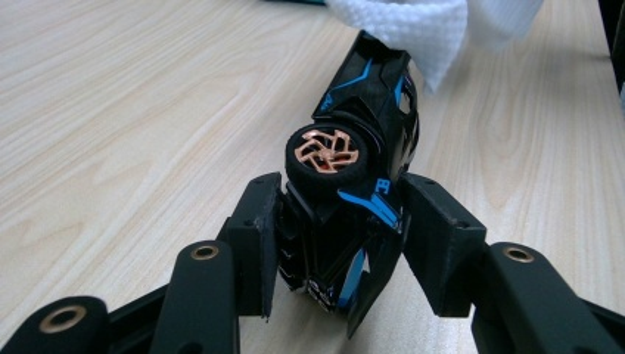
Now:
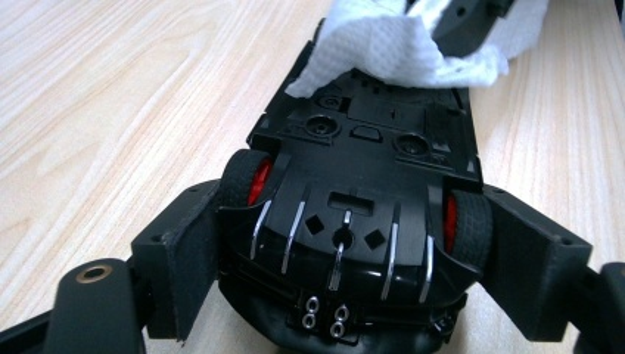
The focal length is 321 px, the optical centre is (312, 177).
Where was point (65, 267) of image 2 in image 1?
[111, 273]
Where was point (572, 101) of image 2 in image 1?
[579, 182]
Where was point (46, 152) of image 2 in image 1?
[102, 163]
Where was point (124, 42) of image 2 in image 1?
[181, 72]
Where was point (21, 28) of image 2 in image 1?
[91, 49]
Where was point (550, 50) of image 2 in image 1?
[561, 134]
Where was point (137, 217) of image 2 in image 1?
[181, 235]
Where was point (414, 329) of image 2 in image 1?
moved
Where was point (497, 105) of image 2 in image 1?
[512, 177]
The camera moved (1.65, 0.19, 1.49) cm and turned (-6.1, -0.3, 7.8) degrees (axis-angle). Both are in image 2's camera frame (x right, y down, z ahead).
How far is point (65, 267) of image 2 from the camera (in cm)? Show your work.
In image 1: (111, 273)
Lens distortion: small
Without the rotation = (111, 273) rotated by (6.1, 0.3, -7.8) degrees = (131, 262)
Disparity in x = 131 - 65 = 66 px
Pixels from centre = 131 - 312 = -181 px
Depth = (focal length * move right - pixels from centre * move ahead) / disparity = (321 * 1.65 - (-181) * 1.49) / 66 = (529.65 - (-269.69)) / 66 = 799.34 / 66 = 12.1 cm
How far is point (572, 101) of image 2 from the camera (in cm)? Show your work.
In image 1: (579, 182)
Lens distortion: small
Without the rotation = (579, 182) rotated by (6.1, 0.3, -7.8) degrees = (580, 111)
Disparity in y = 111 - 101 = 10 px
Pixels from centre = 111 - 177 = -66 px
Depth = (focal length * move down - pixels from centre * move ahead) / disparity = (321 * 0.19 - (-66) * 1.49) / 10 = (60.99 - (-98.34)) / 10 = 159.33 / 10 = 15.9 cm
